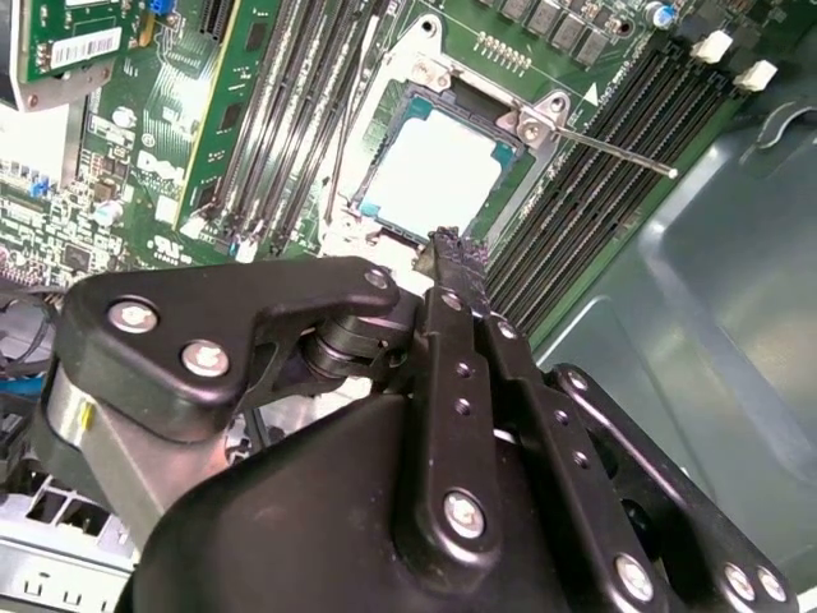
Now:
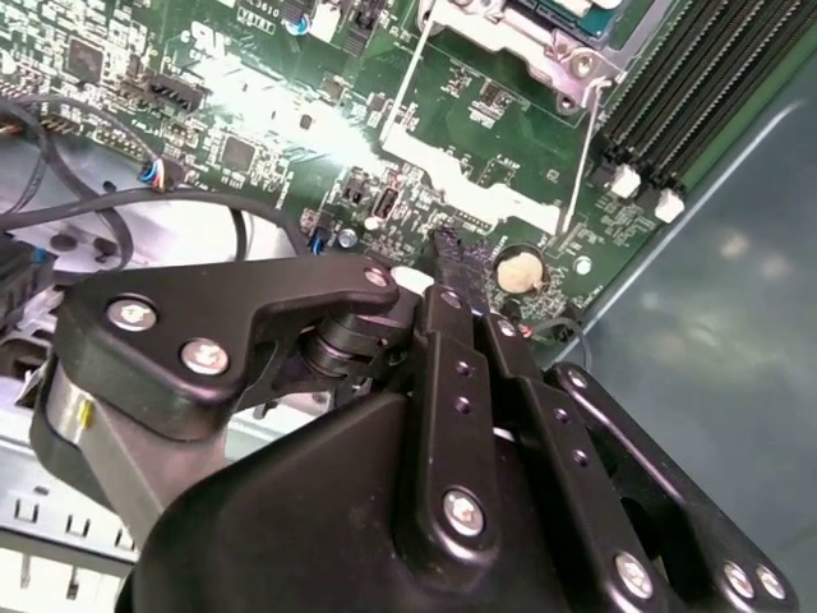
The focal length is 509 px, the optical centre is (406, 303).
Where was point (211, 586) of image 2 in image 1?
on the gripper
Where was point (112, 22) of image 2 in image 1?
[97, 235]
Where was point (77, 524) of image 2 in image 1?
[71, 597]
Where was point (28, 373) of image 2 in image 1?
[38, 488]
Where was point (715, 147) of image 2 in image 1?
[554, 316]
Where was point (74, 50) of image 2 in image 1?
[69, 252]
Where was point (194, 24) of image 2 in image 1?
[156, 237]
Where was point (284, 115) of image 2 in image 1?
hidden
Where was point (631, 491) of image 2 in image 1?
on the gripper
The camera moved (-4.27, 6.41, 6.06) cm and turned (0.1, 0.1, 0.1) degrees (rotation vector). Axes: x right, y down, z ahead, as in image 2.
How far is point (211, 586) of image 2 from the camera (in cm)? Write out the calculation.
Same point in image 1: it moves with the camera, so can't triangulate
Depth by eye ≈ 4.8 cm
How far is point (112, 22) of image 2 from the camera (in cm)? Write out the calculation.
Same point in image 1: (97, 235)
Lens distortion: small
With the camera's turn undone = (97, 235) rotated by (-0.1, -0.1, -0.1) degrees = (96, 236)
Disparity in y = 236 - 22 = 214 px
Pixels from centre = 236 - 303 = -67 px
Depth = (focal length · move down - pixels from centre · move ahead) / disparity = (509 · 6.41 - (-67) · 6.06) / 214 = (3262.69 - (-406.02)) / 214 = 3668.71 / 214 = 17.1 cm
